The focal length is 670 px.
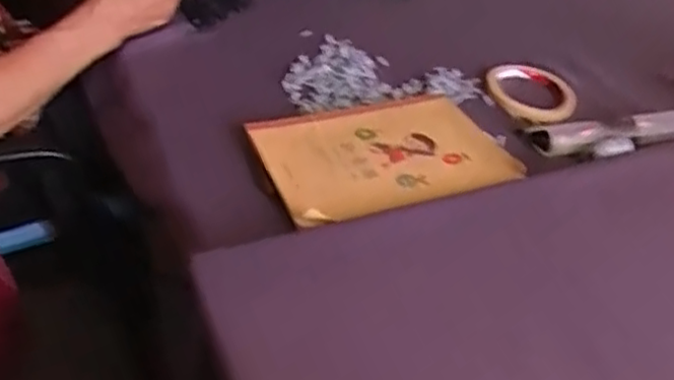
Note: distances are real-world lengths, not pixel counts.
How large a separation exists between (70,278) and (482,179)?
0.51 metres

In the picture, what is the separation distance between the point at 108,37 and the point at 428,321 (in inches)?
17.00

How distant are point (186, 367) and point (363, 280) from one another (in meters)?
0.56

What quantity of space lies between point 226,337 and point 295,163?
6.56 inches

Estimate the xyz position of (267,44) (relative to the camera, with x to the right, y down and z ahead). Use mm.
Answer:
(-75, -158, 730)

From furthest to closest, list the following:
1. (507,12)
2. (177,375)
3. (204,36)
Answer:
(507,12) → (177,375) → (204,36)

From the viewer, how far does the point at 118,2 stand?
2.228ft

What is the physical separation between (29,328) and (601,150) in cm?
69.5

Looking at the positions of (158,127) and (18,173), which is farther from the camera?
(18,173)

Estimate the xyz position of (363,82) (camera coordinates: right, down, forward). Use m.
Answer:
(0.029, -0.114, 0.719)

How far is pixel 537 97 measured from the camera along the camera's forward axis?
0.79 meters

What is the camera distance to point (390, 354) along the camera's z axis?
52.2 centimetres

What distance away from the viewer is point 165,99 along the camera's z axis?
634 millimetres

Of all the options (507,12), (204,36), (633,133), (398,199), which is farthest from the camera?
(507,12)

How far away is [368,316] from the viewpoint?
1.680ft

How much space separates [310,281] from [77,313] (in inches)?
18.94

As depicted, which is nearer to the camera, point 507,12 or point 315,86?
point 315,86

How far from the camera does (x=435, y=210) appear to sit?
20.97 inches

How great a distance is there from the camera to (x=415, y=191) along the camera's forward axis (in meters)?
0.57

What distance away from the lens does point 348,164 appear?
592 mm

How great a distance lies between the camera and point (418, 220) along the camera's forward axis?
0.52 meters

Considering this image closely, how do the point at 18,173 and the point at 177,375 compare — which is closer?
the point at 18,173

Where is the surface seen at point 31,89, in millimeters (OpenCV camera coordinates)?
(-279, -91, 616)
